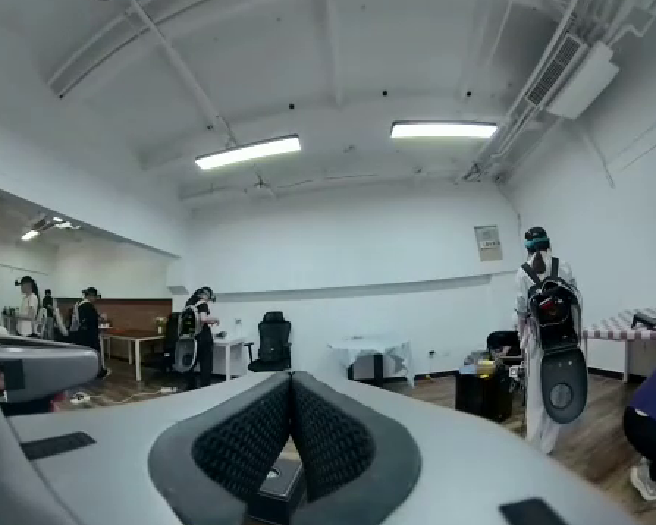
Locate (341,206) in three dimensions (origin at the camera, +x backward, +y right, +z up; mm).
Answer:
(-3875, 242, 989)

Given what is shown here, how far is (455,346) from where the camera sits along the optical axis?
3.330 m

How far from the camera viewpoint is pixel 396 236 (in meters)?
3.699

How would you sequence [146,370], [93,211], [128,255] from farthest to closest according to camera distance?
[128,255]
[146,370]
[93,211]

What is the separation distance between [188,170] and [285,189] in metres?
1.776

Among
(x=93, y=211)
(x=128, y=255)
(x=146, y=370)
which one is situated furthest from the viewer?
(x=128, y=255)

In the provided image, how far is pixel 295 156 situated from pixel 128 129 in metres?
2.591

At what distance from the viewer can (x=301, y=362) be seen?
11.291 feet

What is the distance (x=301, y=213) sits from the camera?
12.835 ft

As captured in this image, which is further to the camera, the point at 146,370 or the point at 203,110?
the point at 146,370

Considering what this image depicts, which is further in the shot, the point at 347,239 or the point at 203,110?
the point at 347,239

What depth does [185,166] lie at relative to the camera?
313.2cm

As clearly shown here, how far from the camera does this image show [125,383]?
8.254ft

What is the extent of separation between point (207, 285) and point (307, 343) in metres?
2.136

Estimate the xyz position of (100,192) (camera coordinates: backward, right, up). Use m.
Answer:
(-1.931, -2.905, 0.931)

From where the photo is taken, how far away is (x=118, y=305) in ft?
12.580

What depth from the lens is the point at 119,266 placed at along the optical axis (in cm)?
398.8

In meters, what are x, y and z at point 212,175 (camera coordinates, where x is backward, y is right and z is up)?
(-3.468, -2.021, 1.575)

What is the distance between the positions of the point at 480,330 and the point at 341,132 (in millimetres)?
3771

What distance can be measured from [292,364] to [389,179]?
3.546 m

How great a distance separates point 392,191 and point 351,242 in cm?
119.5

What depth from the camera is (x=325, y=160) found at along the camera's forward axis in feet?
11.471

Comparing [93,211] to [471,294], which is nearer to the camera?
[93,211]
